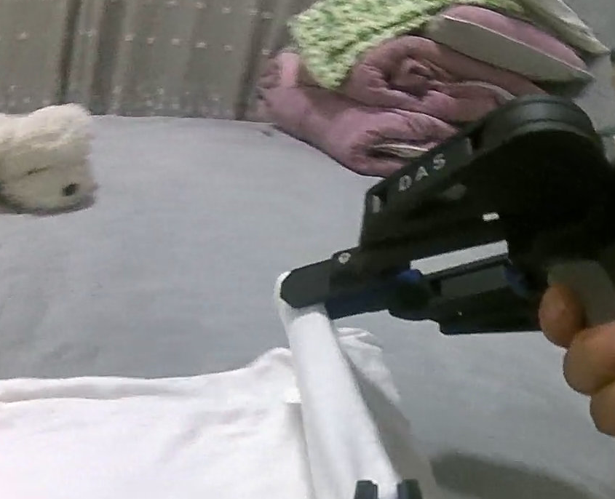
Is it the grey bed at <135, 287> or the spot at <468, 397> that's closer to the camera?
the spot at <468, 397>
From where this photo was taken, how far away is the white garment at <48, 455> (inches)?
8.3 inches
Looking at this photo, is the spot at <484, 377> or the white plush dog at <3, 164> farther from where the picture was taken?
the white plush dog at <3, 164>
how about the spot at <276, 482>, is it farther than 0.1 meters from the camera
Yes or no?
yes
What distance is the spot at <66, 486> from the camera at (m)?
0.197 meters
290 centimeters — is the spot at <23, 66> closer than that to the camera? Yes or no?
yes
